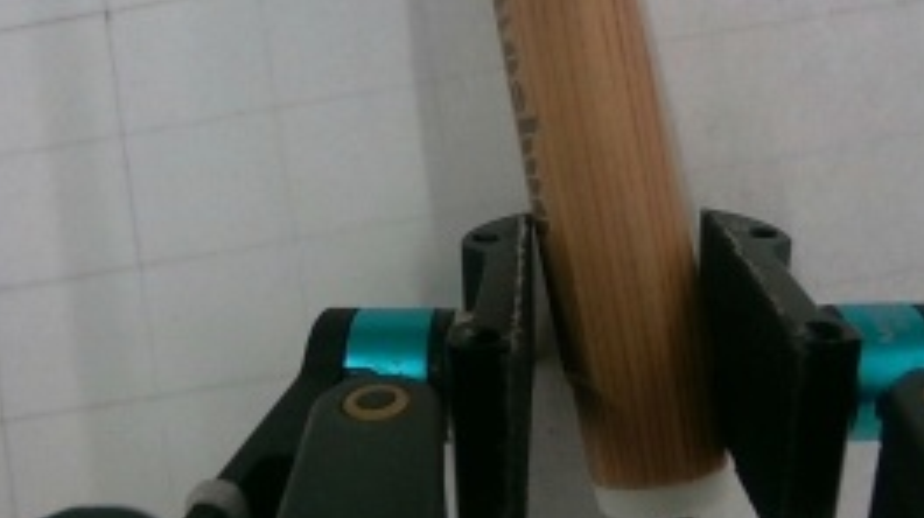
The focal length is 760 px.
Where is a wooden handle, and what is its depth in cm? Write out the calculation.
Pixel: (593, 134)
Endpoints: (528, 166), (665, 139)
Span in pixels = sqrt((665 - 528)**2 + (166 - 139)**2) = 140 px
Real span ~ 1.6 cm
Depth = focal length * real span / span in pixels = 760 * 1.6 / 140 = 8.7 cm
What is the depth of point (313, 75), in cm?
11.4
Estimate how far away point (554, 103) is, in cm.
9.4
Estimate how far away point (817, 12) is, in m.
0.11
